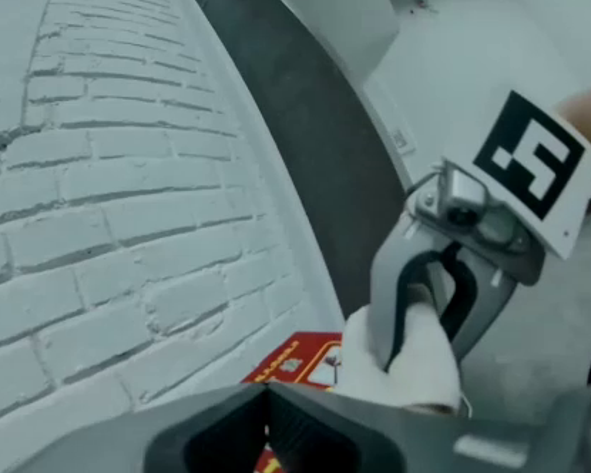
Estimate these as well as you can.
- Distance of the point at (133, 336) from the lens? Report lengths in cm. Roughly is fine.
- 18 centimeters
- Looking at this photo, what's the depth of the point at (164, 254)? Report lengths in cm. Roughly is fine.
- 24 centimeters
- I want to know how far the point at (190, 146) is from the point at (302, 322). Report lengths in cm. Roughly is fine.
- 39 centimeters
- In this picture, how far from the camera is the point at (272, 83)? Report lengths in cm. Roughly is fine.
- 45 centimeters
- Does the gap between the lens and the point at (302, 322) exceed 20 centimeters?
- yep
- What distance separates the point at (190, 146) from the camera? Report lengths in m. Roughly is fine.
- 0.34 meters
